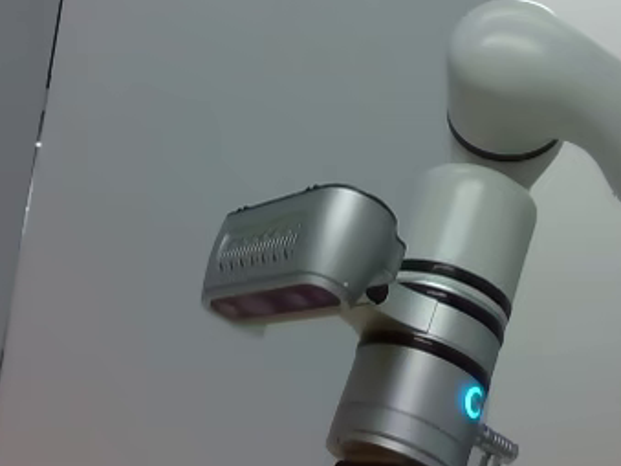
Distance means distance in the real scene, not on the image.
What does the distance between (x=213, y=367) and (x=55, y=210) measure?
18.5cm

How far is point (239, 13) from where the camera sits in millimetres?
939

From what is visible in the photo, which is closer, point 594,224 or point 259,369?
point 259,369

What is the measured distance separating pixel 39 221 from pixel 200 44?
20.0 cm

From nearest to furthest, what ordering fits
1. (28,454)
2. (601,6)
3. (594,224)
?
(28,454), (601,6), (594,224)

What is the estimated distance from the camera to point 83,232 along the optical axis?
91.8 cm

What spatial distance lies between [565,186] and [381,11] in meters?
1.547

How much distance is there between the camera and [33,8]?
89.3cm

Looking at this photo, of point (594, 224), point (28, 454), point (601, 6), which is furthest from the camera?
point (594, 224)

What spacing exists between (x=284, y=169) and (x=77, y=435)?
0.896 ft

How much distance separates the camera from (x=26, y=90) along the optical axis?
2.940 ft

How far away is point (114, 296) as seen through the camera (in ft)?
2.997

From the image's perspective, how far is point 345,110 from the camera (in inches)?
36.81

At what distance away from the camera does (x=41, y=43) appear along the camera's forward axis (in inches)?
35.87

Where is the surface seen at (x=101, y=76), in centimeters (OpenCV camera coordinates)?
(-17.6, -13.3, 93.1)

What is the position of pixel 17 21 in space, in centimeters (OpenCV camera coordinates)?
(-23.2, -16.8, 86.9)

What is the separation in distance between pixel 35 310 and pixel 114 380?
3.40 inches

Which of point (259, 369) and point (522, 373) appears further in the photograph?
point (522, 373)

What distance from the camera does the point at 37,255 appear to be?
3.001ft

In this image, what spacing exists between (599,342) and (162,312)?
1.662 metres

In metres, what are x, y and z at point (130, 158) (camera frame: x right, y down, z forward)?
(-0.150, -0.062, 0.925)

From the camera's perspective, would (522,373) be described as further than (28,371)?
Yes

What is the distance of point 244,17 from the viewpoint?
0.939 meters
